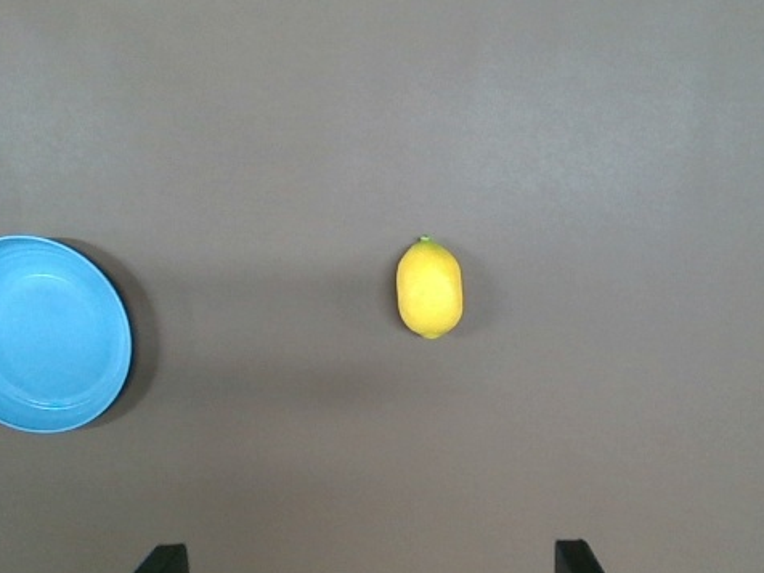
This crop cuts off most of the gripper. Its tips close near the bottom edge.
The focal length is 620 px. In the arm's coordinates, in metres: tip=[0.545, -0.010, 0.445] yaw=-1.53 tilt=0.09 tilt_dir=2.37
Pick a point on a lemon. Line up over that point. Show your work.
Lemon: at (430, 300)
Spot straight below the gripper: (428, 312)
Gap right in the image ≈ 0.003 m
Gap up in the image ≈ 0.011 m
Image right, in the arm's axes = (cos(yaw), sin(yaw)) = (cos(-1.53), sin(-1.53)) = (0.041, -0.999)
Image up, in the arm's axes = (-sin(yaw), cos(yaw)) = (0.999, 0.041)
Move = gap right · image right + gap up · image up = 0.003 · (0.041, -0.999) + 0.011 · (0.999, 0.041) = (0.011, -0.003) m
Target = tip + move = (0.545, -0.010) + (0.011, -0.003) = (0.556, -0.013) m
Distance to move = √(0.011² + (-0.003)²) = 0.011 m
Lined up to begin with (within 0.02 m)? 0.011 < 0.02, so yes
